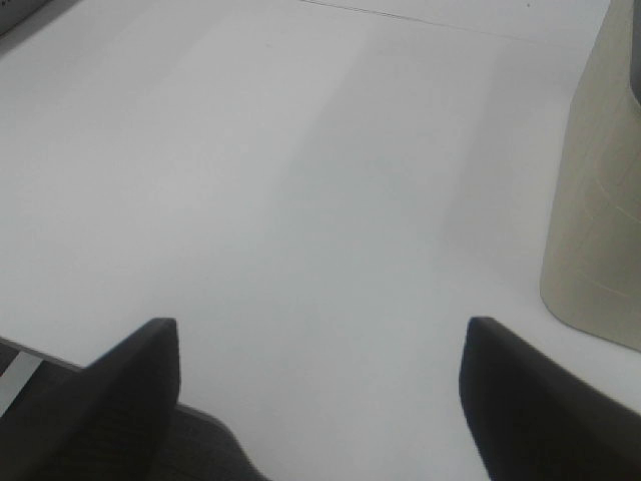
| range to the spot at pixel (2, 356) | 377mm |
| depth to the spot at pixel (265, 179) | 487mm |
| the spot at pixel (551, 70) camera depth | 607mm |
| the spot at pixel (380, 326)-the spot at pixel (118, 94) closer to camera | The spot at pixel (380, 326) |
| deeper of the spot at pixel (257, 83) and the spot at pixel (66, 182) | The spot at pixel (257, 83) |
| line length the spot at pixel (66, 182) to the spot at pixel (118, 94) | 137mm |
